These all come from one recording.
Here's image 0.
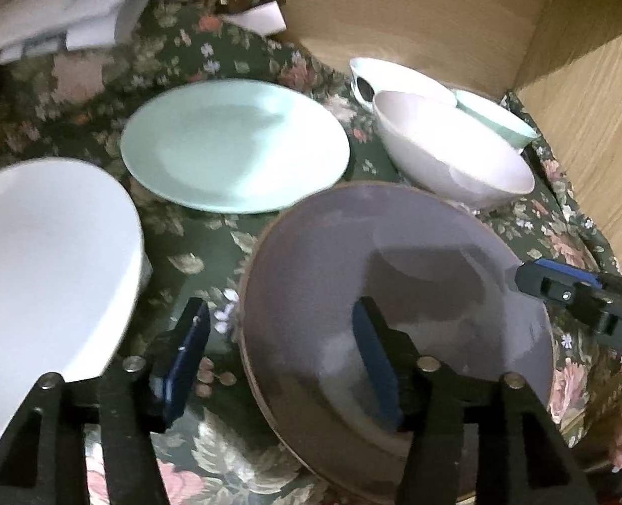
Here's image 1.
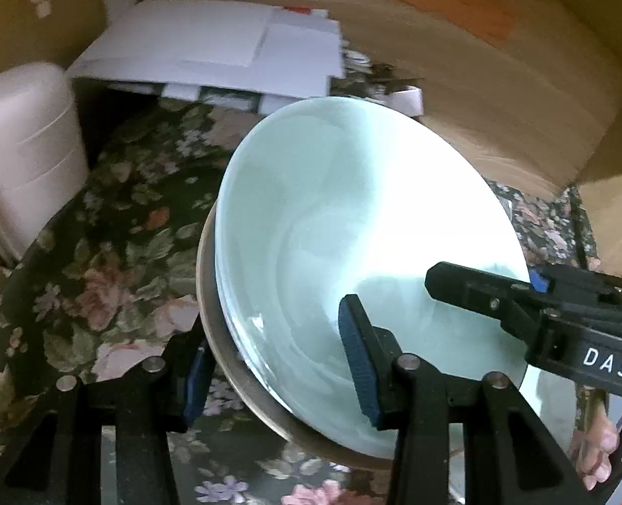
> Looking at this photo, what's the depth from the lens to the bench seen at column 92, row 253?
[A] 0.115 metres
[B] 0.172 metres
B
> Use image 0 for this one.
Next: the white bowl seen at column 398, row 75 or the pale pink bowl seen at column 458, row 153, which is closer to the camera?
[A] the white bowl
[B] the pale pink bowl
B
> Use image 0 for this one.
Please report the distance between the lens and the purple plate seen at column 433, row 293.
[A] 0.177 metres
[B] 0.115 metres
A
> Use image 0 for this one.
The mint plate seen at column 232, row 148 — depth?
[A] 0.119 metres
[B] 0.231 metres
B
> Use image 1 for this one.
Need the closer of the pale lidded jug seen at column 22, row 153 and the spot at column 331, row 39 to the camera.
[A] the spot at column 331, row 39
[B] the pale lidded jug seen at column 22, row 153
B
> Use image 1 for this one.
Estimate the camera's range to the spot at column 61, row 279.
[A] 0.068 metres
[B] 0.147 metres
B
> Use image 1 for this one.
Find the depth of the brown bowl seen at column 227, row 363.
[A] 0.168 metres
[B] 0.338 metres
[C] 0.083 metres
C
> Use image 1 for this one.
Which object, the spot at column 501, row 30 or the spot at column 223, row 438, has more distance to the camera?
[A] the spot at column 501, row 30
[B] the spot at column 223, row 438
A
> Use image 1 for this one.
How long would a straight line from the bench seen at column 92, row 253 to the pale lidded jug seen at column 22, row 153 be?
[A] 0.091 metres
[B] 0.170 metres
A
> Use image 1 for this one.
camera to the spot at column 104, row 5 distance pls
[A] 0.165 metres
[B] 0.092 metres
A
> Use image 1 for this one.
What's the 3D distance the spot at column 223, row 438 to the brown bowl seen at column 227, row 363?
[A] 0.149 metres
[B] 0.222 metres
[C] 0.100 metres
C
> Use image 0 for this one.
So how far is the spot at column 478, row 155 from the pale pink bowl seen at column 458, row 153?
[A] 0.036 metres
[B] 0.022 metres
B
